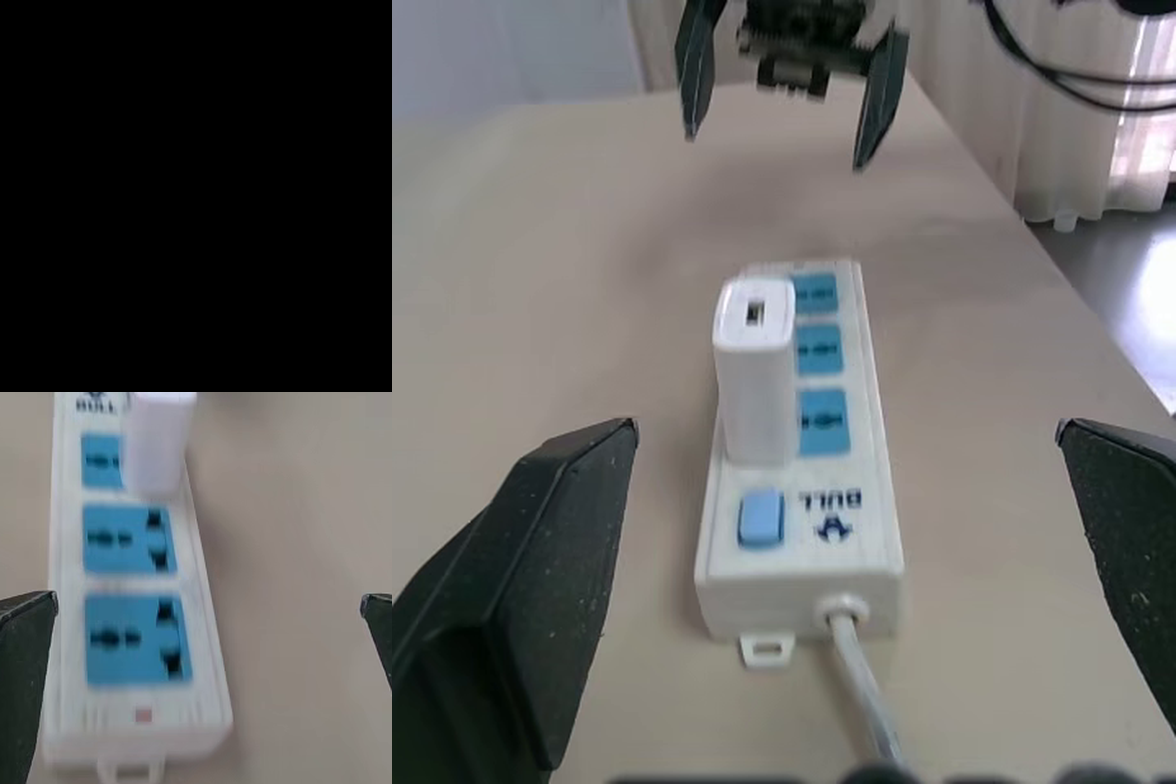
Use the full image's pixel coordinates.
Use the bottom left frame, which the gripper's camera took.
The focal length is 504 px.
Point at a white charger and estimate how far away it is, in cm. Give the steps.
Position in the image: (157, 412)
Edges: (125, 415), (190, 419)
Apparent size = √((190 − 125)² + (419 − 415)²) = 65 px
True size ≈ 2.4 cm
Depth = focal length × true size / apparent size = 504 × 2.4 / 65 = 18.6 cm
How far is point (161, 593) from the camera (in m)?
0.19
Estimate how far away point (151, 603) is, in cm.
18.4
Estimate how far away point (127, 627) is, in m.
0.17
